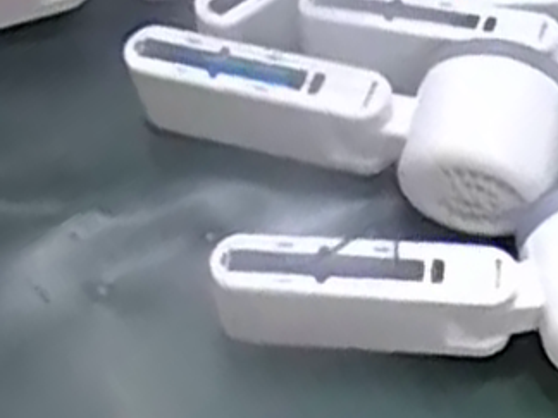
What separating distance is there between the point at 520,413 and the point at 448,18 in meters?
0.153

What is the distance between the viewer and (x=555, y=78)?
462mm

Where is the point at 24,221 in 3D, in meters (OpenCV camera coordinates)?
(-0.092, 0.005, 0.468)

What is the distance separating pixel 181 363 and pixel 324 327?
0.052m

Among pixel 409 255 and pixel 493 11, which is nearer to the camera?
pixel 409 255

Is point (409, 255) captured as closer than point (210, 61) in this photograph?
Yes

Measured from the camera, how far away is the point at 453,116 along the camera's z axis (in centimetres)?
43.5

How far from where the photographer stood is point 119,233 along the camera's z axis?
18.36 inches

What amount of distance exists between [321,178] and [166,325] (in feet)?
0.272

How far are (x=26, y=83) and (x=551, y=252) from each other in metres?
0.234

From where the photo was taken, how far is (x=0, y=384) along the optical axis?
0.431 meters

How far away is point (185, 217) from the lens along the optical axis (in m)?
0.476

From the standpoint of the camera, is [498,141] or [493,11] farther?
[493,11]

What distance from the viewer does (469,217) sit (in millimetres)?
452

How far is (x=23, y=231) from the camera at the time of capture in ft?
1.532

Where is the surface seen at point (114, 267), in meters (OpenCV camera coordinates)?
(-0.058, 0.021, 0.451)

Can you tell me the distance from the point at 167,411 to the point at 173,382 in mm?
11

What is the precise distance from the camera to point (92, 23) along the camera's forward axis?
52.6cm

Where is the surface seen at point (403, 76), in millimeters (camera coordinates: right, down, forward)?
(46, -49, 463)

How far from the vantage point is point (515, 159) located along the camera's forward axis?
0.436 m

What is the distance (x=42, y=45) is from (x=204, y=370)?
0.166 metres
